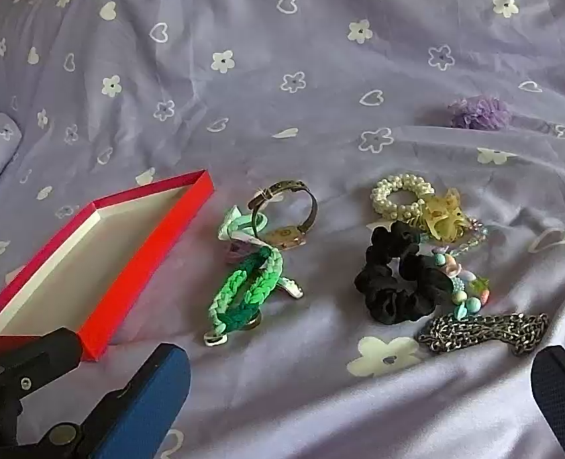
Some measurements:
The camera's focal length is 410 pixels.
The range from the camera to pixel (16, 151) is 83 cm.
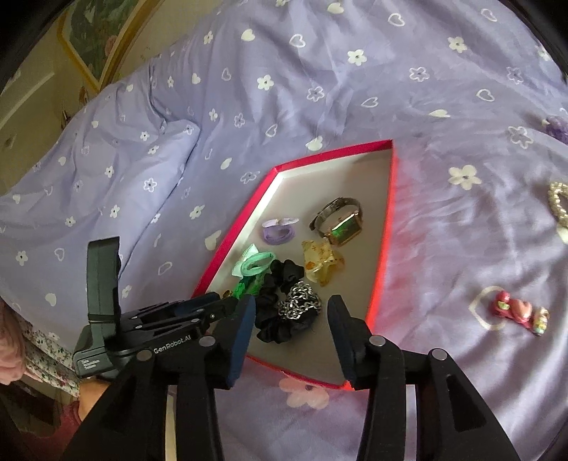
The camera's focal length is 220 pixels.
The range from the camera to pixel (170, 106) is 63 cm.
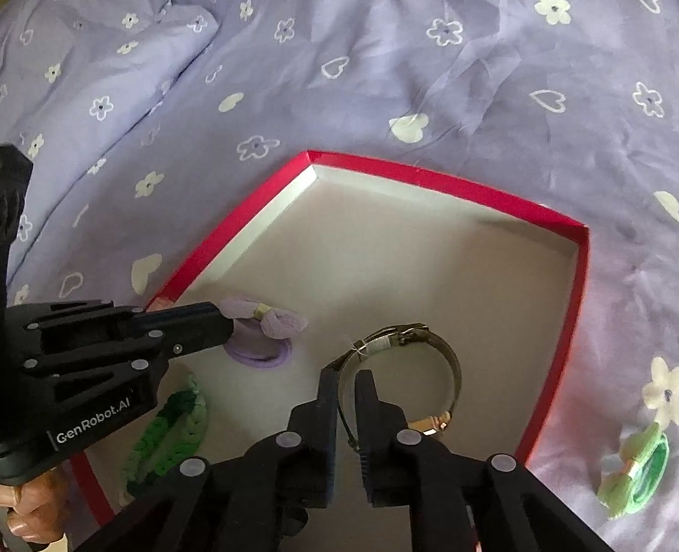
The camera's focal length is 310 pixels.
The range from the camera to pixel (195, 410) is 14 cm.
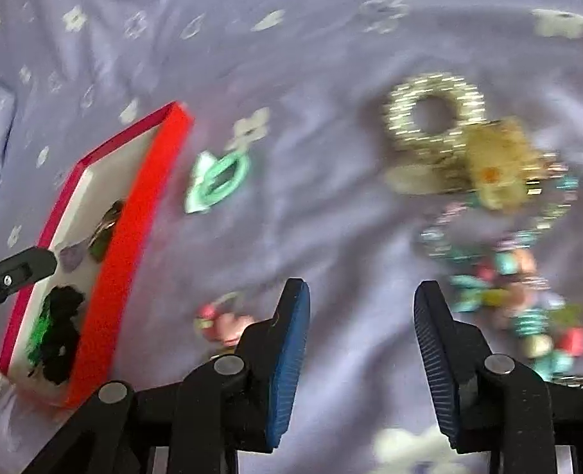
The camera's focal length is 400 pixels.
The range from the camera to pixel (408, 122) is 22 cm.
